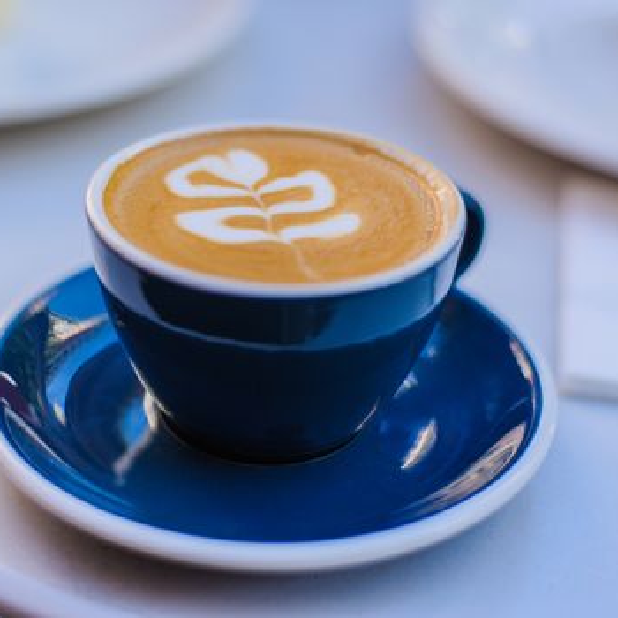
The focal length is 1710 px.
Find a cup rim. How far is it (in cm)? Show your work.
Location: (258, 285)
Edges: (85, 211), (463, 228)
Size in pixels = √((463 − 85)² + (228 − 211)²) = 378 px
Physical size ≈ 9.0 cm
Distance = focal length × physical size / size in pixels = 1710 × 9.0 / 378 = 40.7 cm
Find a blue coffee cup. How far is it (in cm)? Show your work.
Location: (274, 334)
Edges: (122, 338), (433, 327)
Size in pixels = √((433 − 122)² + (338 − 327)²) = 311 px
Physical size ≈ 7.5 cm
Distance = focal length × physical size / size in pixels = 1710 × 7.5 / 311 = 41.2 cm
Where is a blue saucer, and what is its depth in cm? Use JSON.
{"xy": [260, 509], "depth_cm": 41.1}
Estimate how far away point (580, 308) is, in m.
0.515
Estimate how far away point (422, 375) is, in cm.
46.7
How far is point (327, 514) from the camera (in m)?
0.411
